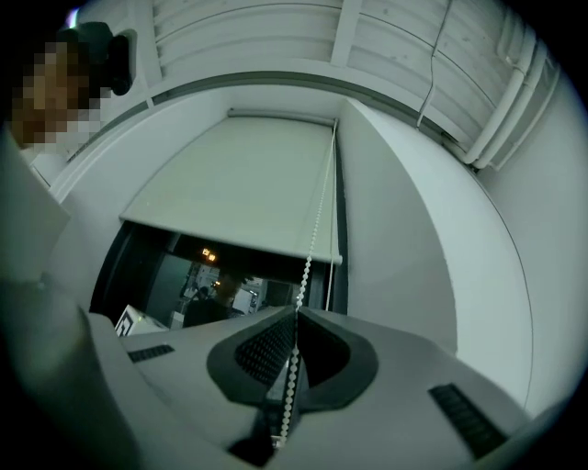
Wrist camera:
camera range to the surface at <217, 331> (centimetres): 6
z offset the surface at <306, 318> from the surface at <356, 332> (centimetres): 3
measured depth of the surface at <268, 318> (centimetres): 8
dist the surface at <349, 337> to the surface at <217, 331> (centimetres): 7
the surface at <349, 337> depth estimate (centimetres): 6
